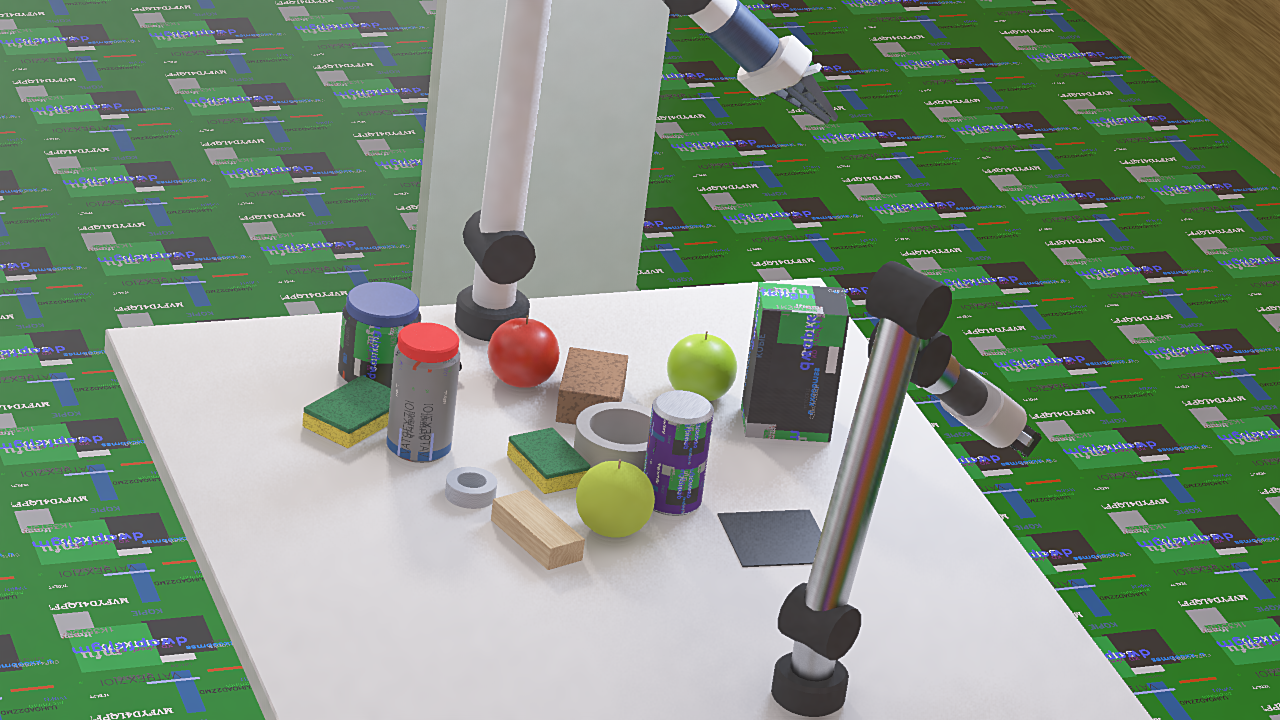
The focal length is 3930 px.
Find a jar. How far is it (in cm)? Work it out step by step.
Position in the image: (423, 392)
Edge pixels: (417, 462), (430, 323)
Apparent span = √((430 − 417)² + (462 − 323)²) = 140 px
Real span ≈ 15.3 cm
Depth = focal length × real span / apparent span = 3930 × 15.3 / 140 = 429.5 cm
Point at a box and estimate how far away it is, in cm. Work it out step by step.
Position in the image: (590, 382)
Edge pixels: (561, 384), (622, 392)
Apparent span = √((622 − 561)² + (392 − 384)²) = 62 px
Real span ≈ 6.9 cm
Depth = focal length × real span / apparent span = 3930 × 6.9 / 62 = 437.4 cm
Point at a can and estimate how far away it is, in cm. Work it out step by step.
Position in the image: (678, 451)
Edge pixels: (669, 515), (685, 391)
Apparent span = √((685 − 669)² + (515 − 391)²) = 125 px
Real span ≈ 13.5 cm
Depth = focal length × real span / apparent span = 3930 × 13.5 / 125 = 424.4 cm
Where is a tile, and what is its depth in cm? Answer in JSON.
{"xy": [772, 537], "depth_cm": 419.3}
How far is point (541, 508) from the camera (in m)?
4.146
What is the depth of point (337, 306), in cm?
638.5
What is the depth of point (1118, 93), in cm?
742.2
